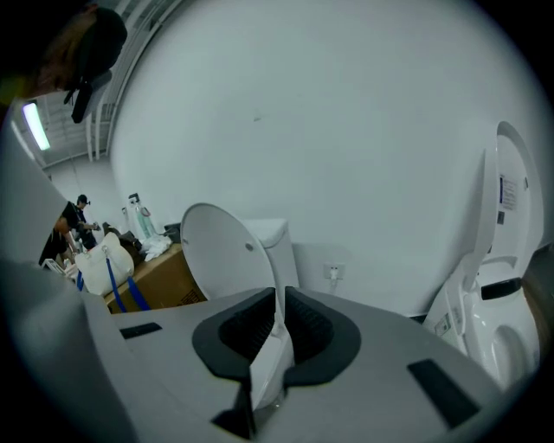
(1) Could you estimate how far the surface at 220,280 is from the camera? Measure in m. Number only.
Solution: 0.391
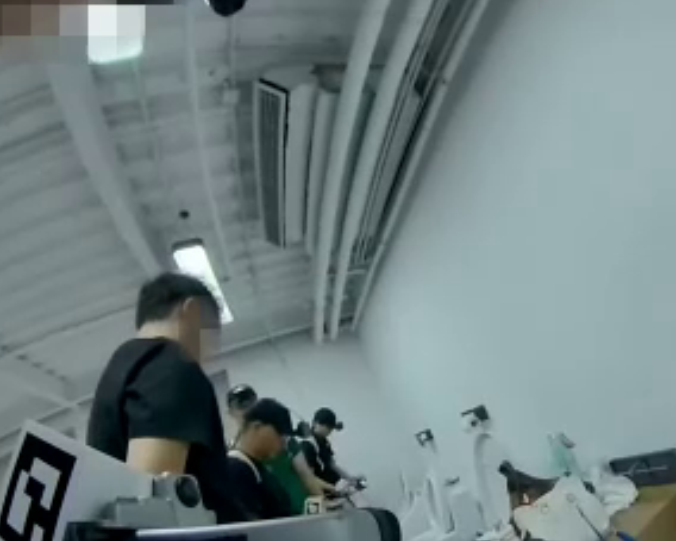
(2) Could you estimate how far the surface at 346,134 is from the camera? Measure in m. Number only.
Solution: 2.065
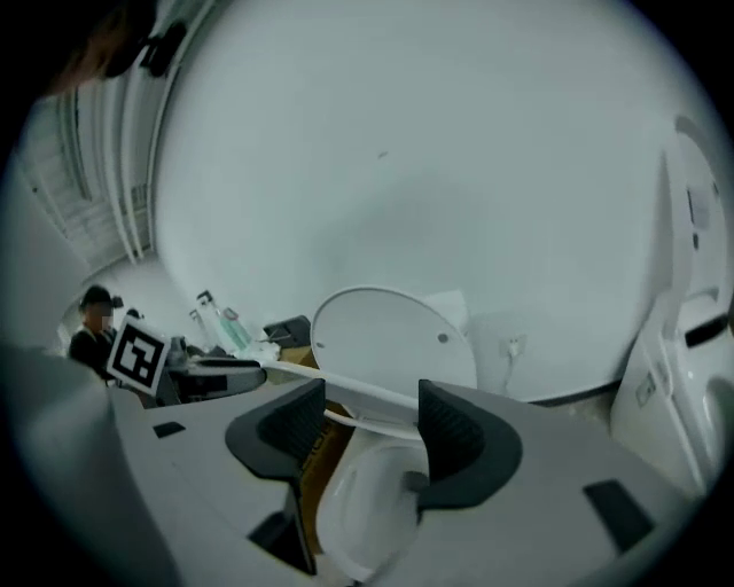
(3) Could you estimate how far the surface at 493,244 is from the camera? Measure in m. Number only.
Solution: 0.354
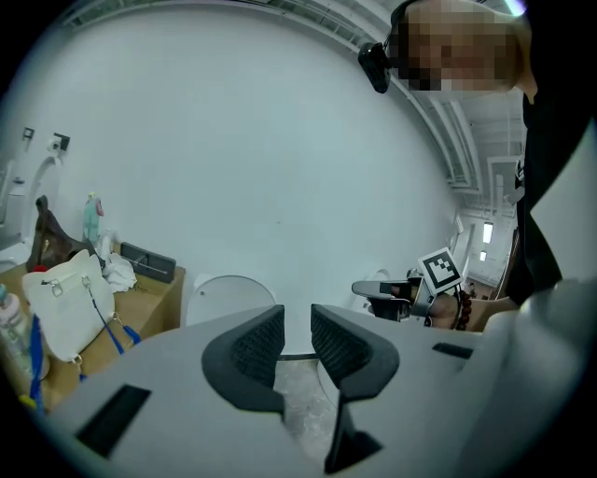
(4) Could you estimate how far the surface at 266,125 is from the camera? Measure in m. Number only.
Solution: 0.643
